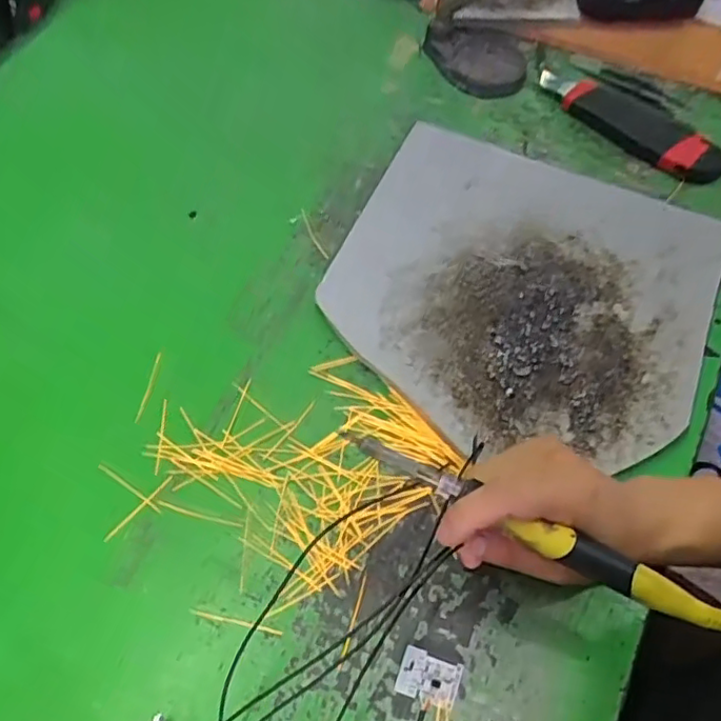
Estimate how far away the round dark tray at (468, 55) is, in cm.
55.8
